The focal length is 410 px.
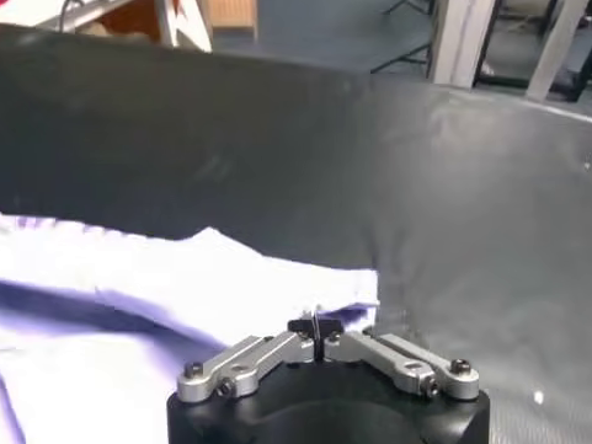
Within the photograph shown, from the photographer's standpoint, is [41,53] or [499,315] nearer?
[499,315]

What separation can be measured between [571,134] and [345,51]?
2.366 m

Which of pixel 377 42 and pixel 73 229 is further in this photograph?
pixel 377 42

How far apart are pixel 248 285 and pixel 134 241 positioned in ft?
0.358

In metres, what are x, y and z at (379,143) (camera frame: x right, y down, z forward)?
(0.090, -0.085, 0.442)

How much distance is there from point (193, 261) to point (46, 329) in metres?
0.111

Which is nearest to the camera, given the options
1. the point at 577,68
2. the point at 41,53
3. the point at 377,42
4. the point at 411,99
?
the point at 411,99

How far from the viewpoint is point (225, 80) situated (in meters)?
0.554

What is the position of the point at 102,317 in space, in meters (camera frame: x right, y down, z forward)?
(-0.137, 0.068, 0.284)

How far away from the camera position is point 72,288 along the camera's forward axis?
283 mm

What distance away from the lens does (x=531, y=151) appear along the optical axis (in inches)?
16.89

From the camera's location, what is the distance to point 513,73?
7.582 ft

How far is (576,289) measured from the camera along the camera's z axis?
0.996ft

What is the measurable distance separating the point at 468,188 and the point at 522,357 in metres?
0.173

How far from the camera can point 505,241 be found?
33.9 cm

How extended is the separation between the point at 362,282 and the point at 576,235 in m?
0.201

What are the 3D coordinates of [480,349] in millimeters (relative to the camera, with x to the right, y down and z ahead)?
(123, 86, 269)

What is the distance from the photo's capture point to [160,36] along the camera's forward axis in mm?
1257

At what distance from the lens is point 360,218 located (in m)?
0.360

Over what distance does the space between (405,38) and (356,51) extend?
404mm

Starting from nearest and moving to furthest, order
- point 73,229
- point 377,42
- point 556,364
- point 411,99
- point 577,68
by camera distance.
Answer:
point 556,364, point 73,229, point 411,99, point 577,68, point 377,42

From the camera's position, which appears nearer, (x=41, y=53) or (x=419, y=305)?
(x=419, y=305)

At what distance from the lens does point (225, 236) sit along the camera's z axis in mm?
328
